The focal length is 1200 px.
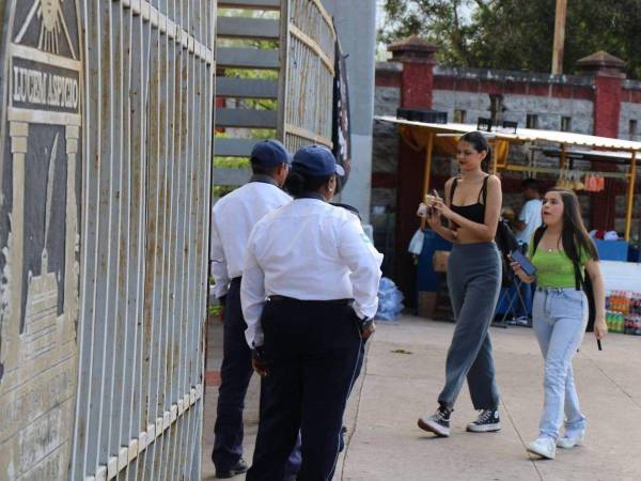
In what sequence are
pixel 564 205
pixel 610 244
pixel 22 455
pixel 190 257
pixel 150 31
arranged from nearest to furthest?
pixel 22 455, pixel 150 31, pixel 190 257, pixel 564 205, pixel 610 244

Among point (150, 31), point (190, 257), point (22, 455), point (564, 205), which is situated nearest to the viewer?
point (22, 455)

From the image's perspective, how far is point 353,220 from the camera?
544 centimetres

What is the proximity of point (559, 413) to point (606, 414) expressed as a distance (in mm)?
1766

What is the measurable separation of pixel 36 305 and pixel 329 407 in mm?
2454

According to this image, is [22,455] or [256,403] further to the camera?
[256,403]

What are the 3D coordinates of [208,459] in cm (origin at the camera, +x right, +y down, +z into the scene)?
(-64, 124, 686)

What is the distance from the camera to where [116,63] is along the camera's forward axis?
388cm

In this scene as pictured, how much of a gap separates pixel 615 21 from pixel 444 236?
2497 centimetres

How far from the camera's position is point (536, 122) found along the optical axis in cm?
1872

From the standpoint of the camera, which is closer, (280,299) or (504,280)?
(280,299)

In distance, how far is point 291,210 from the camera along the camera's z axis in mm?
5477

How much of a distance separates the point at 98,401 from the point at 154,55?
1.33 meters

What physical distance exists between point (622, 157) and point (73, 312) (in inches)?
581

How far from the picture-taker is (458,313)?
7.82m

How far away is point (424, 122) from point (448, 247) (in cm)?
172

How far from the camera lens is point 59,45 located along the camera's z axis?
3.21 meters

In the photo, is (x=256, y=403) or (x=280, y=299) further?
(x=256, y=403)

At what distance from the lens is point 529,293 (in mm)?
15258

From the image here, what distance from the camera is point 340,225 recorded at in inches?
211

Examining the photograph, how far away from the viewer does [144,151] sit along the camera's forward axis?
4312 mm

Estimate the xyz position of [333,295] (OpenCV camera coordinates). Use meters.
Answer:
(0.06, 0.24, 5.35)

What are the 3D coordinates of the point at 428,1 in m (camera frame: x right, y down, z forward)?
(3.33, -7.33, 37.00)
